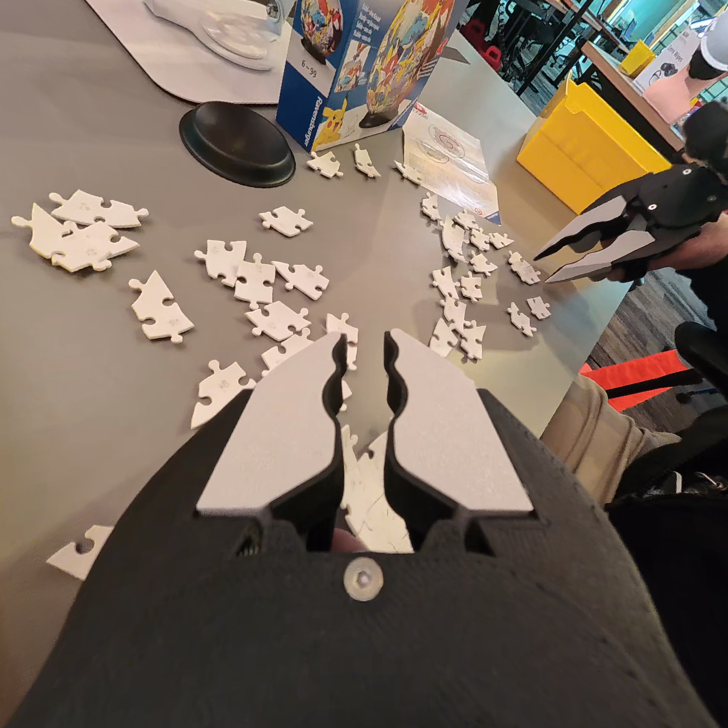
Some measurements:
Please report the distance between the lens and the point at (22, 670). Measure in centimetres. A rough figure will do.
11 cm, roughly.
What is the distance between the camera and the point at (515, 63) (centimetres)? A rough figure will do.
362 cm from the camera.
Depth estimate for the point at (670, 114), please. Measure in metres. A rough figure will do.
Somewhere near 1.36 m.
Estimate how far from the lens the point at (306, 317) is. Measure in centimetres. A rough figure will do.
It's roughly 22 cm from the lens.
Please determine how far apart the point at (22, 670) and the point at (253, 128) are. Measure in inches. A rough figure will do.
Best guess: 13 in.
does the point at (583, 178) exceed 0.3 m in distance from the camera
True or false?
True.
